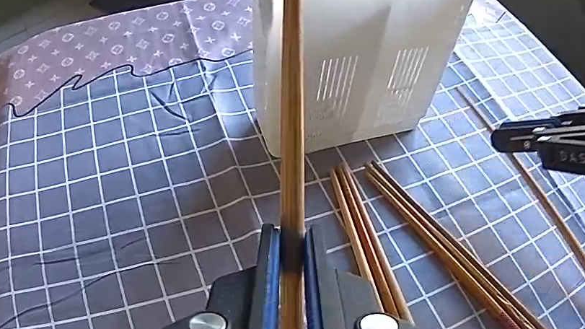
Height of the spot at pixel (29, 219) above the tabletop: 0 mm.
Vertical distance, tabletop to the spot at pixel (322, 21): 127 mm.
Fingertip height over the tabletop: 148 mm.
